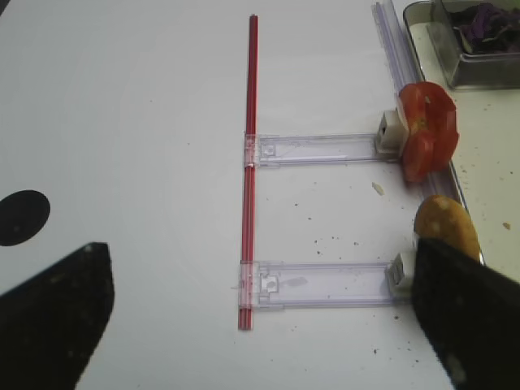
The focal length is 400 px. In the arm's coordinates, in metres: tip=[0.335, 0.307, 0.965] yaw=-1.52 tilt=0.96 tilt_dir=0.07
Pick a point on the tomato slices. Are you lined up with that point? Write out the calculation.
Tomato slices: at (428, 131)
Spot straight below the gripper: (269, 370)
Offset right in the image ≈ 0.139 m
Offset up in the image ≈ 0.176 m
Image right, in the arm's axes = (cos(yaw), sin(yaw)) = (cos(-1.52), sin(-1.52)) = (0.051, -0.999)
Image up, in the arm's axes = (-sin(yaw), cos(yaw)) = (0.999, 0.051)
Move = offset right × image right + offset up × image up = 0.139 × (0.051, -0.999) + 0.176 × (0.999, 0.051) = (0.183, -0.130) m
Target = tip + move = (0.335, 0.307) + (0.183, -0.130) = (0.518, 0.177) m
Distance to move = √(0.183² + (-0.130)²) = 0.224 m
Lined up (within 0.02 m)? 0.224 ≥ 0.02, so no
